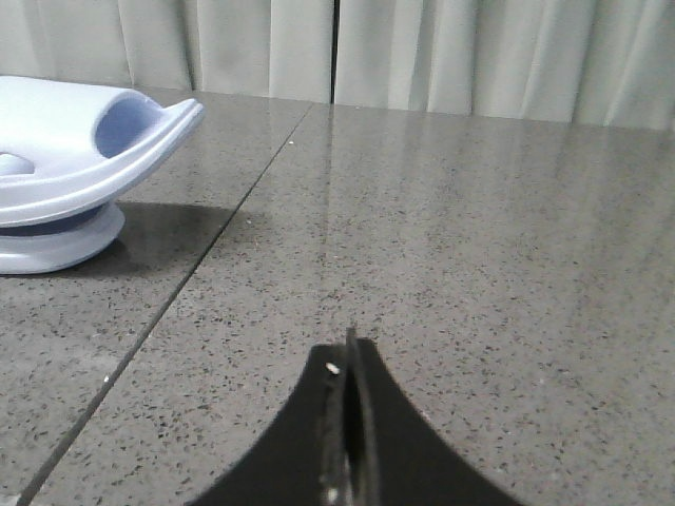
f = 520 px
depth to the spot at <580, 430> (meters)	0.210
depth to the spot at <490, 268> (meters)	0.327
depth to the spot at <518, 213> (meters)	0.410
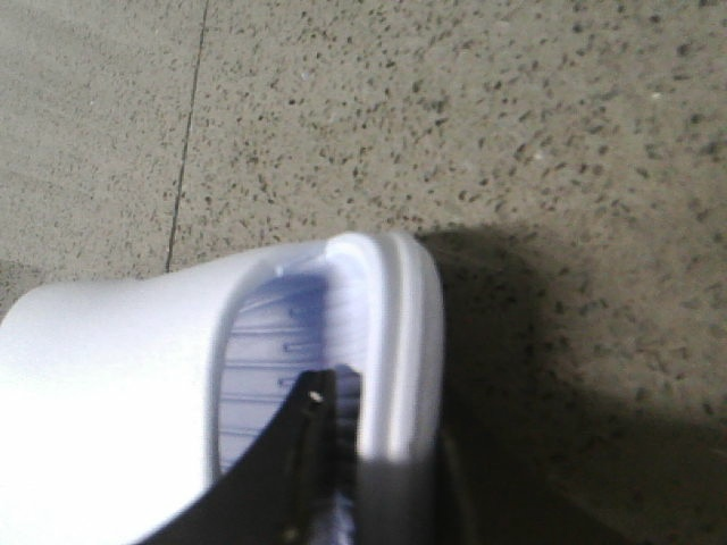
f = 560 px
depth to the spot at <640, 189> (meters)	0.114
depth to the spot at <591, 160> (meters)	0.122
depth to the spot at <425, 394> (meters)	0.095
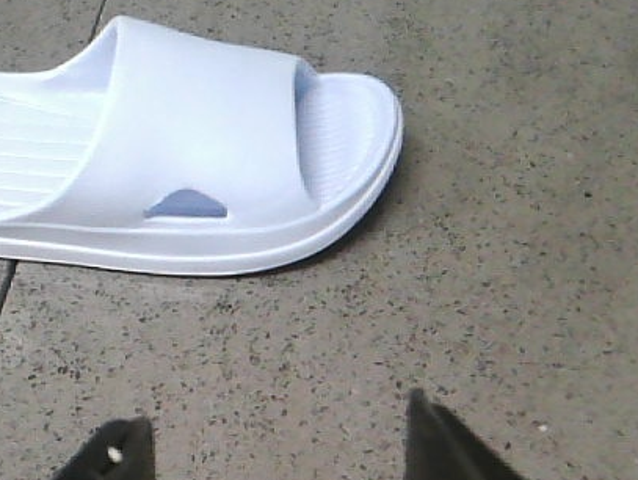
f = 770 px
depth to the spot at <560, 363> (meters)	0.288
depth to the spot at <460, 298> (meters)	0.303
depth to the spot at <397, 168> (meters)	0.348
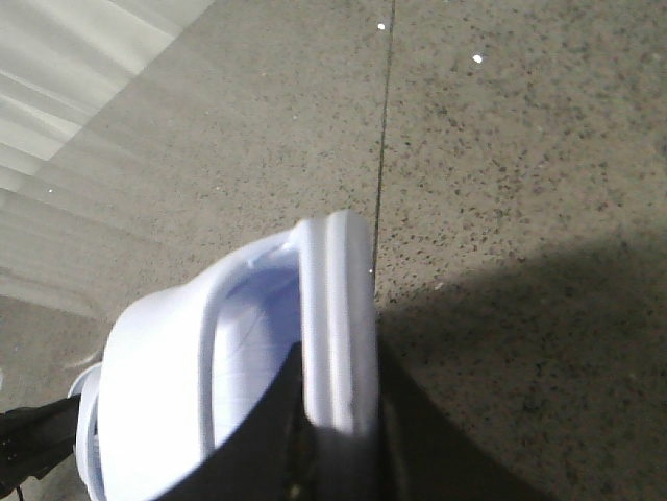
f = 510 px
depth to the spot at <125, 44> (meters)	0.737
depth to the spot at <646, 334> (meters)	0.179
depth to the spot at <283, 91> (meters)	0.428
